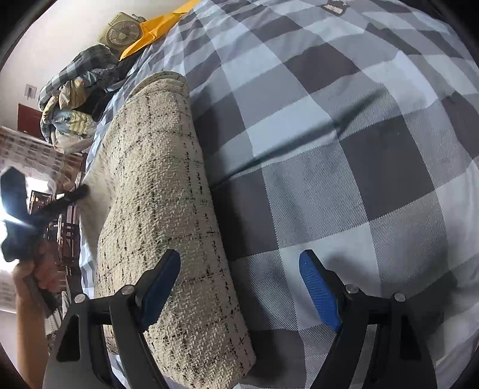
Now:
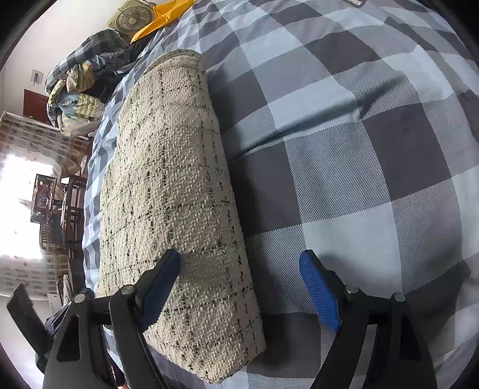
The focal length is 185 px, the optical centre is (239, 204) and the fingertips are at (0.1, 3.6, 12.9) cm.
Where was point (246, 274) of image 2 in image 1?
[233, 298]
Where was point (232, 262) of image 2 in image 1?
[220, 289]
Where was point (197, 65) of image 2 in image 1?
[182, 90]
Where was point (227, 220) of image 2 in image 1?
[214, 250]
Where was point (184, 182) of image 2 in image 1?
[173, 216]
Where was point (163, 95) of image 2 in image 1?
[151, 121]
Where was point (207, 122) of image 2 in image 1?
[192, 153]
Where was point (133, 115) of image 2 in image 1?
[121, 141]
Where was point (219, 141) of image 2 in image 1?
[203, 172]
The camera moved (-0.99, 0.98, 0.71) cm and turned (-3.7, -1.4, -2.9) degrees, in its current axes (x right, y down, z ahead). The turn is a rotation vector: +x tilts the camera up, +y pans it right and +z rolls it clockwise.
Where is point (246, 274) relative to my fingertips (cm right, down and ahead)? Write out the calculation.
Same point in image 1: (233, 298)
Lens distortion: too large to triangulate
Estimated depth ≈ 11.3 cm
Right of the camera ≈ 0.5 cm
Down from the camera ≈ 4.6 cm
From the fingertips = (right, down, depth) - fingertips = (0.5, 4.6, 11.3) - (0.1, 3.6, 12.9) = (0.4, 1.0, -1.6) cm
Between the fingers? yes
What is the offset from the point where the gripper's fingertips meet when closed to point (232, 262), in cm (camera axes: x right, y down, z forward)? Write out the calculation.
Same point in image 1: (220, 289)
Lens distortion: small
With the camera's turn undone = (220, 289) rotated by (3.7, 1.4, 2.9) degrees = (221, 274)
Parallax in y = 274 - 262 = 12 px
Pixels from centre = 274 - 204 = 70 px
Depth = (focal length · move down - pixels from centre · move ahead) / parallax = (185 · 0.98 - 70 · 0.71) / 12 = (181.3 - 49.7) / 12 = 131.6 / 12 = 11.0 cm
Right of the camera ≈ -0.4 cm
Down from the camera ≈ 3.6 cm
From the fingertips = (right, down, depth) - fingertips = (-0.4, 3.6, 11.0) - (0.1, 3.6, 12.9) = (-0.5, 0.0, -1.9) cm
Between the fingers? yes
